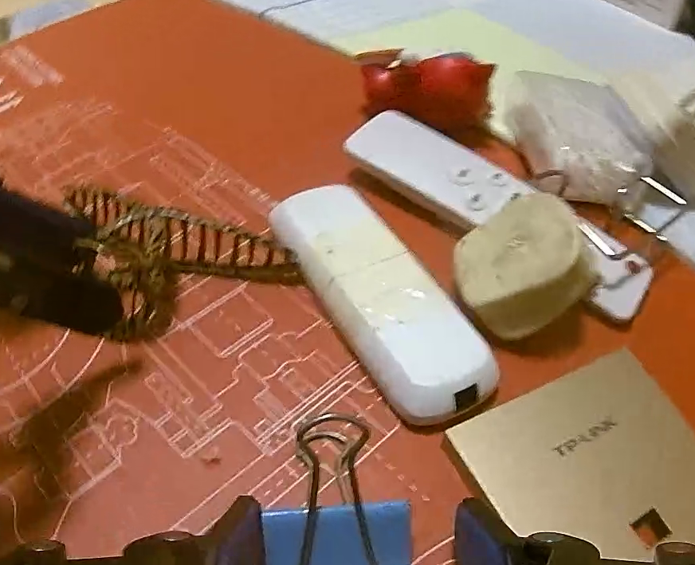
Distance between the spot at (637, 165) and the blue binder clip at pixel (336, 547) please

8.6 inches

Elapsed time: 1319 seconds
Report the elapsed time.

The elapsed time is 1319 seconds.

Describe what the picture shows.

Various small objects, including white remote-like devices, a beige lump, a shiny red item and a blue binder clip, lie on an orange-red surface printed with white line drawings, with some papers behind them.

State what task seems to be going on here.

A gripper seems to be handling or sorting small items on a cluttered table.

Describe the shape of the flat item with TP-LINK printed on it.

It looks flat and square or rectangular, with straight edges and a small square cutout.

